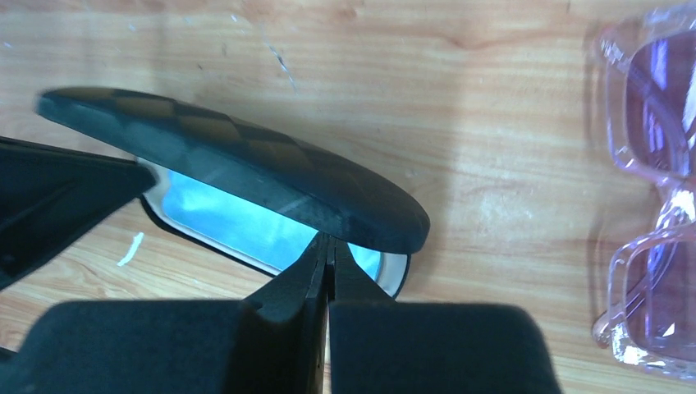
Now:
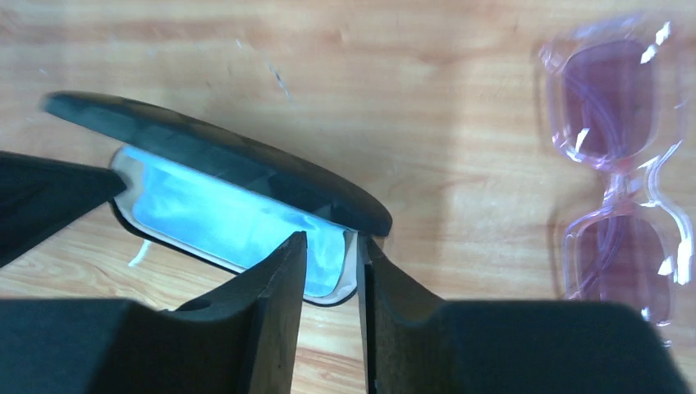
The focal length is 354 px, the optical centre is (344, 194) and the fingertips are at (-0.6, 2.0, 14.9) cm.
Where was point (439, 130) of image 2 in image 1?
[468, 128]
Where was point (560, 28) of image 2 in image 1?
[626, 8]
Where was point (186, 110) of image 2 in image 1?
[176, 96]
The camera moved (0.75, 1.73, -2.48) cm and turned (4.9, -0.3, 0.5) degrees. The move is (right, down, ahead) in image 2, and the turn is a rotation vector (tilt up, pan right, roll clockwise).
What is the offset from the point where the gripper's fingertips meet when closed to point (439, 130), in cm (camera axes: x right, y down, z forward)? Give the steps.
Same point in image 1: (468, 128)
Lens distortion: small
Corrected for the turn = (468, 128) rotated by (-4.9, 0.3, -0.5) degrees = (468, 158)
Shift in x = 468 − 439 = 29 px
Pixels from centre = 468 − 344 = 124 px
Depth = (focal length × move right − pixels from centre × move ahead) / shift = (354 × 0.75 − 124 × (-2.48)) / 29 = (265.5 − (-307.52)) / 29 = 573.02 / 29 = 19.8 cm
Right of the camera = (x − centre x) × depth / focal length = (439 − 344) × 19.8 / 354 = 5.3 cm
Down from the camera = (y − centre y) × depth / focal length = (130 − 194) × 19.8 / 354 = -3.6 cm
Offset = (right, down, depth) − fingertips = (5.3, -3.6, 19.8) − (-0.6, 2.0, 14.9) = (5.9, -5.6, 4.9) cm
If I closed now, would that point be between the fingertips? no
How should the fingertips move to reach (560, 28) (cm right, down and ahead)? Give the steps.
Same point in image 1: (626, 8)
Lens distortion: small
Corrected for the turn = (626, 8) rotated by (-4.9, 0.3, -0.5) degrees = (616, 42)
Shift in x = 616 − 560 = 56 px
Pixels from centre = 616 − 344 = 272 px
Depth = (focal length × move right − pixels from centre × move ahead) / shift = (354 × 0.75 − 272 × (-2.48)) / 56 = (265.5 − (-674.56)) / 56 = 940.06 / 56 = 16.8 cm
Right of the camera ≈ 10.4 cm
Down from the camera ≈ -8.0 cm
Offset = (right, down, depth) − fingertips = (10.4, -8.0, 16.8) − (-0.6, 2.0, 14.9) = (11.0, -10.0, 1.9) cm
If I closed now, would that point be between the fingertips? no
